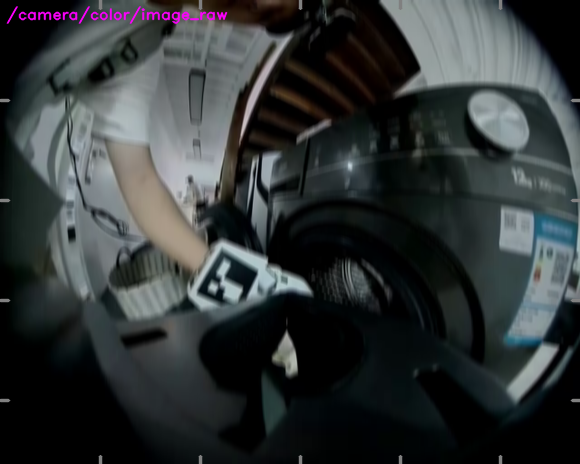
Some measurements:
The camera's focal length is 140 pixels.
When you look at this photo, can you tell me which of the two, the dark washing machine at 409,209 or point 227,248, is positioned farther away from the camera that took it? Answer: Point 227,248.
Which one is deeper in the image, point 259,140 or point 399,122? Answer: Point 259,140.
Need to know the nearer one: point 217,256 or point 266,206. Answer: Point 217,256.
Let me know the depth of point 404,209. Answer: 10.9 centimetres.
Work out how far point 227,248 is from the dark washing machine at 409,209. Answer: 19.2 centimetres.
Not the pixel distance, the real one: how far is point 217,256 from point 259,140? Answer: 161.6 centimetres.
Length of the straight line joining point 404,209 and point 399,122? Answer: 9.9 centimetres.
